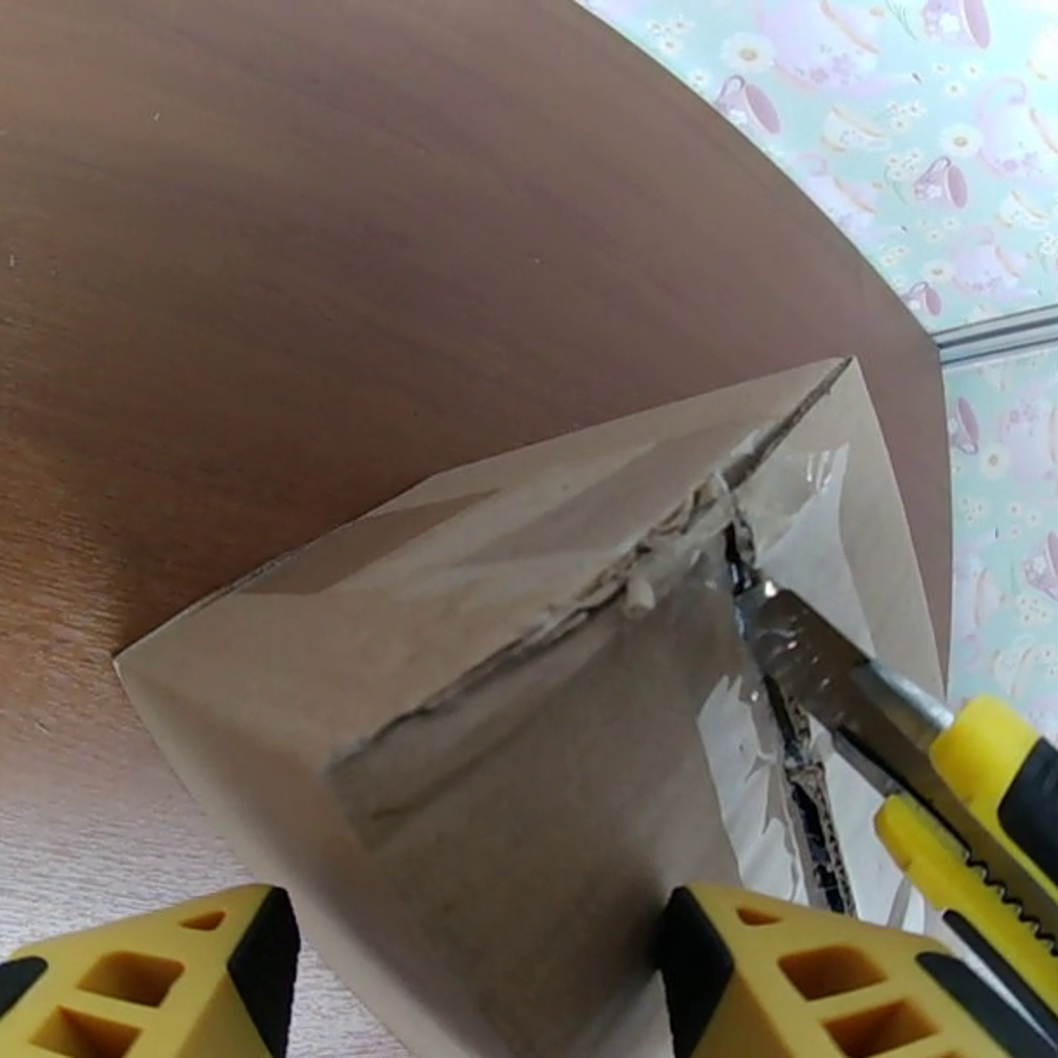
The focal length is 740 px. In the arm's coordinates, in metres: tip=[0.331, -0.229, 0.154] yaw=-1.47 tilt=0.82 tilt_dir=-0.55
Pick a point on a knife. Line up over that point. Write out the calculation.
Knife: at (1044, 818)
Spot straight below the gripper: (505, 907)
Gap right in the picture ≈ 0.034 m
Gap up in the picture ≈ 0.013 m
Picture right, in the arm's axes = (cos(yaw), sin(yaw)) = (cos(-1.47), sin(-1.47)) = (0.101, -0.995)
Picture up, in the arm's axes = (-sin(yaw), cos(yaw)) = (0.995, 0.101)
Move = gap right * picture right + gap up * picture up = 0.034 * (0.101, -0.995) + 0.013 * (0.995, 0.101) = (0.016, -0.033) m
New position = tip + move = (0.331, -0.229) + (0.016, -0.033) = (0.347, -0.262) m
Distance to move = sqrt(0.016^2 + (-0.033)^2) = 0.037 m
Already lined up (within 0.02 m)? 0.037 >= 0.02, so no
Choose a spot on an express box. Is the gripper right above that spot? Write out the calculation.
Express box: at (522, 696)
Spot straight below the gripper: (505, 907)
Gap right in the picture ≈ -0.010 m (as if seen from straight overhead; perspective puts the point's pixel right of the landing spot)
Gap up in the picture ≈ 0.030 m
Picture right, in the arm's axes = (cos(yaw), sin(yaw)) = (cos(-1.47), sin(-1.47)) = (0.101, -0.995)
Picture up, in the arm's axes = (-sin(yaw), cos(yaw)) = (0.995, 0.101)
Move = gap right * picture right + gap up * picture up = -0.010 * (0.101, -0.995) + 0.030 * (0.995, 0.101) = (0.029, 0.013) m
New position = tip + move = (0.331, -0.229) + (0.029, 0.013) = (0.360, -0.216) m
Distance to move = sqrt(0.029^2 + 0.013^2) = 0.032 m
Lined up (within 0.02 m)? 0.032 >= 0.02, so no
